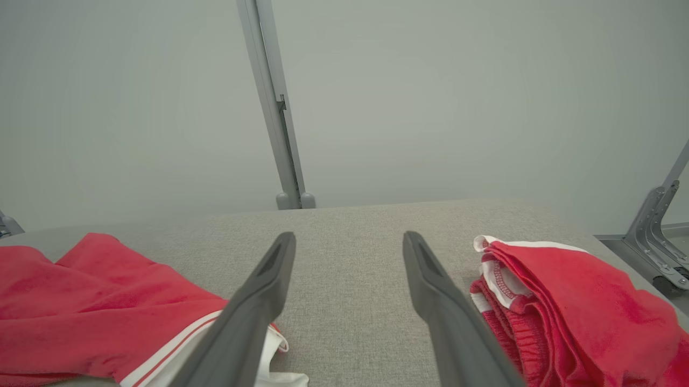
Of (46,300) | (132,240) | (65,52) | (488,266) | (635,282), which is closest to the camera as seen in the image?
(488,266)

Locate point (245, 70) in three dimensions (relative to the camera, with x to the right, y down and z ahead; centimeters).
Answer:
(-22.7, -33.5, 60.7)

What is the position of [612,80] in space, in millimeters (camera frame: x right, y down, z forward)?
(592, -298, 549)

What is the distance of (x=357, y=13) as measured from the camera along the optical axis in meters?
0.529

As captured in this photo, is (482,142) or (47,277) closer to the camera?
(47,277)

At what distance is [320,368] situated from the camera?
0.212 m

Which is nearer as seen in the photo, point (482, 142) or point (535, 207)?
point (535, 207)

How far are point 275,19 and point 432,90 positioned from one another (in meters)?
0.370

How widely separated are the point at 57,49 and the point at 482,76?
0.986 m

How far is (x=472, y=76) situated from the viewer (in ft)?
1.887

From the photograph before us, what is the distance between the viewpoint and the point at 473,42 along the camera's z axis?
1.775ft

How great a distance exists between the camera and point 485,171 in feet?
2.277

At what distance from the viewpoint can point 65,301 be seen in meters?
0.249

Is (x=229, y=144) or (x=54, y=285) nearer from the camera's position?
(x=54, y=285)

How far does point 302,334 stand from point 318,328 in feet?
0.050

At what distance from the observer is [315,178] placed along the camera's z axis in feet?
2.443

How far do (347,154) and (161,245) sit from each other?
0.466m

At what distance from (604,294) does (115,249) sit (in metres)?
0.507

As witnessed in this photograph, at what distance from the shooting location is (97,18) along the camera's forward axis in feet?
1.799

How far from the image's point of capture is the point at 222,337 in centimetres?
6.1

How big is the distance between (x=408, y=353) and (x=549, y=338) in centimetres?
10.1

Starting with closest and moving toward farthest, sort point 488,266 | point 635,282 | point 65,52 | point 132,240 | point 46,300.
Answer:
point 488,266 < point 46,300 < point 635,282 < point 132,240 < point 65,52

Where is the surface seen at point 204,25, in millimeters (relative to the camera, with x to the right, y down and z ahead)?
(-300, -411, 558)
